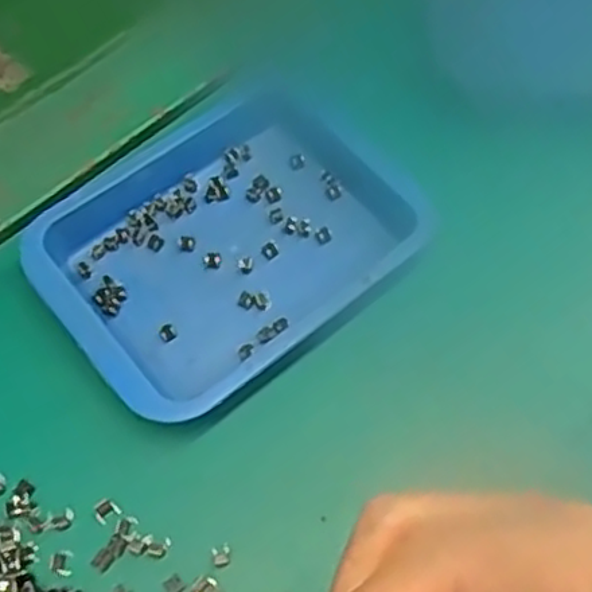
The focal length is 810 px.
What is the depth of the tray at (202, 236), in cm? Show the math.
Edge pixels: (81, 349), (360, 141)
True size ≈ 15.6 cm
Size in pixels = √((360 − 81)² + (349 − 141)²) = 348 px
Depth = focal length × true size / size in pixels = 810 × 15.6 / 348 = 36.3 cm
